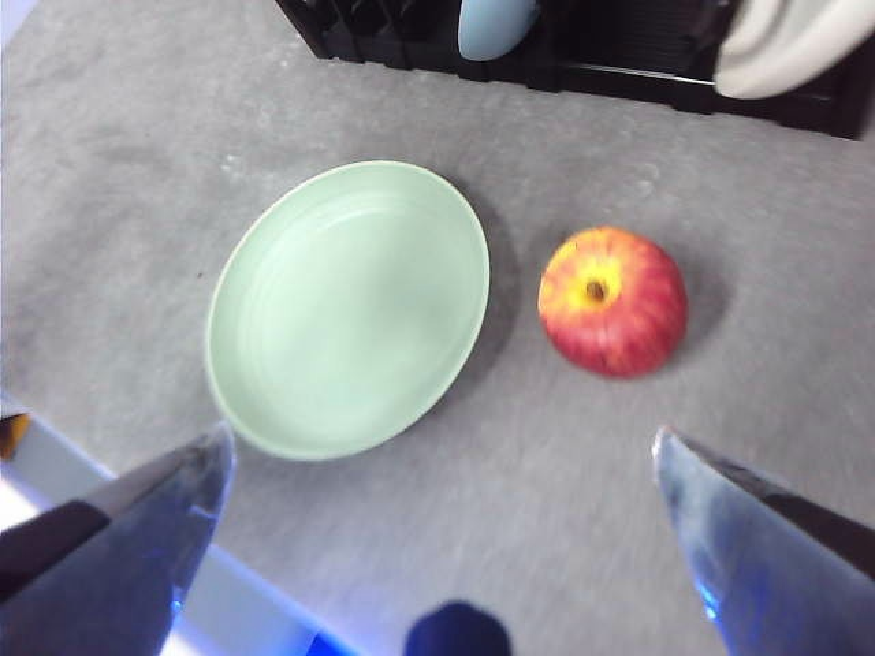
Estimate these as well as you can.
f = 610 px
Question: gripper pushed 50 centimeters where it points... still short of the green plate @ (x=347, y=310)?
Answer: nope

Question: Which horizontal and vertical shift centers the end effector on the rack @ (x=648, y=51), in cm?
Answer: 12.8 centimeters right / 9.3 centimeters up

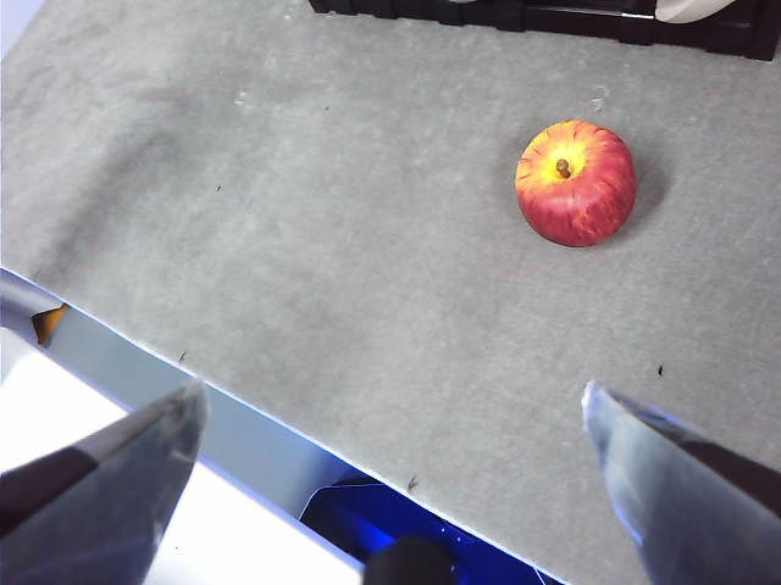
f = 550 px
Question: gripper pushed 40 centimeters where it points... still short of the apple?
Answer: nope

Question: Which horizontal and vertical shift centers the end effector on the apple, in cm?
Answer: 10.1 centimeters right / 1.7 centimeters up

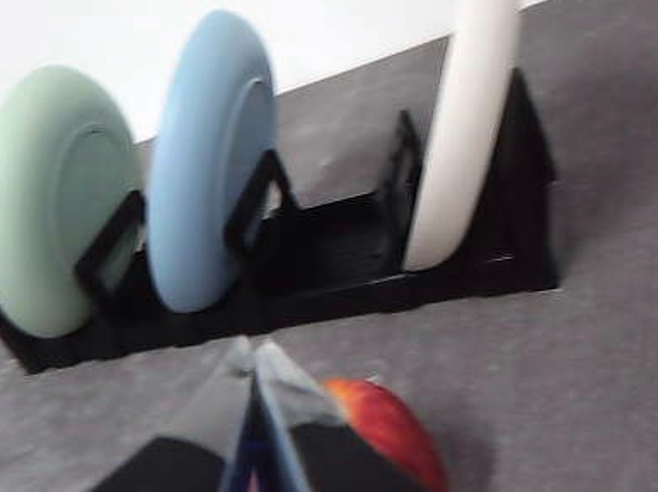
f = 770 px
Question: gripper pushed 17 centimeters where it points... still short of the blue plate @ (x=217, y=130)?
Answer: yep

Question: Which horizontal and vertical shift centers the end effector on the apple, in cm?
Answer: 4.8 centimeters right / 11.1 centimeters down

